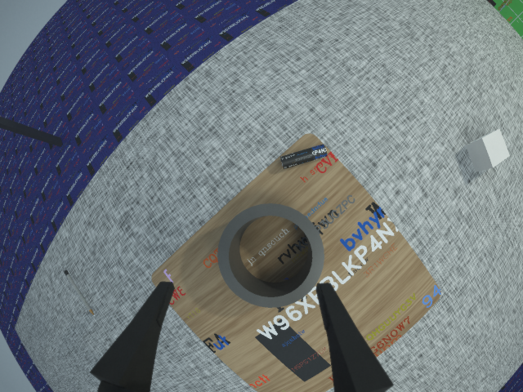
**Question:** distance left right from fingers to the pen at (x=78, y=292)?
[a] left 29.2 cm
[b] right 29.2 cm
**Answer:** [a] left 29.2 cm

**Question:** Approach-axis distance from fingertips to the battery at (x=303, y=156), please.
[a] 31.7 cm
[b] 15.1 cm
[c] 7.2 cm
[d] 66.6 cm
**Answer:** [b] 15.1 cm

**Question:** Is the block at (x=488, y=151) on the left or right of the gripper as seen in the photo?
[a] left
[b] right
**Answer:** [b] right

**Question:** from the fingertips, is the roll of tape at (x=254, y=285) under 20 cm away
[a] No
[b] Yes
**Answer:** [b] Yes

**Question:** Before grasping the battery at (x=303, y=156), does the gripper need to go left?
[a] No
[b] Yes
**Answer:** [a] No

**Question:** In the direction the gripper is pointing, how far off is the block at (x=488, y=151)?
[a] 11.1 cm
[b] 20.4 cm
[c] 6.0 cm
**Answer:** [a] 11.1 cm

